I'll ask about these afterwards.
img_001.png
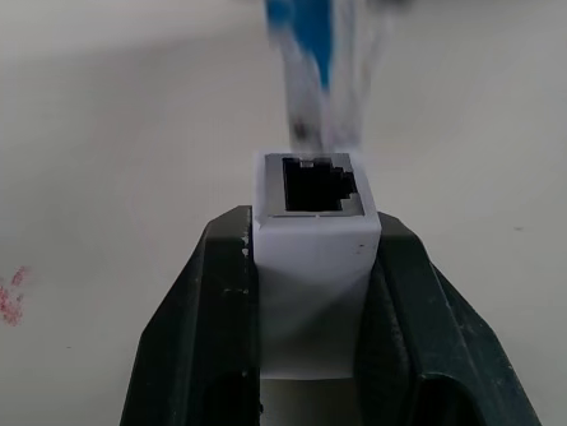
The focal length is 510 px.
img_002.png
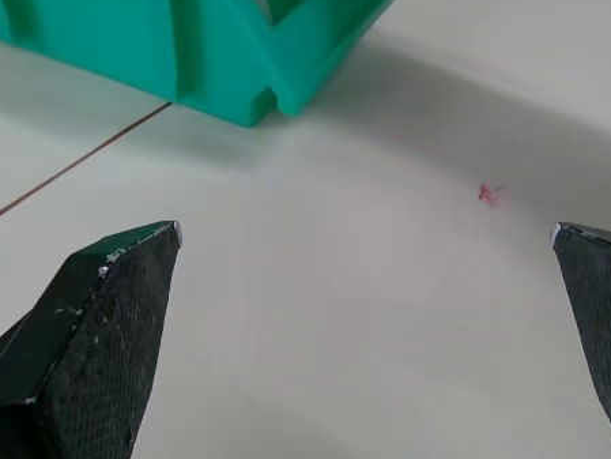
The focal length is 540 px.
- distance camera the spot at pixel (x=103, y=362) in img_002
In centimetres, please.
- 7.0 centimetres.
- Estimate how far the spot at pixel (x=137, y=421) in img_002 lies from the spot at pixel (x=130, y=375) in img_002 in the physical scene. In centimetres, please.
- 0.8 centimetres.
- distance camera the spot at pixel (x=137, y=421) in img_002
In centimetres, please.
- 8.0 centimetres.
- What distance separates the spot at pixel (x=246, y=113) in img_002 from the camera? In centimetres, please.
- 22.2 centimetres.
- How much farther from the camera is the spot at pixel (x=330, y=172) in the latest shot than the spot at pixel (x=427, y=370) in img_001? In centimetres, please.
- 16.5 centimetres.
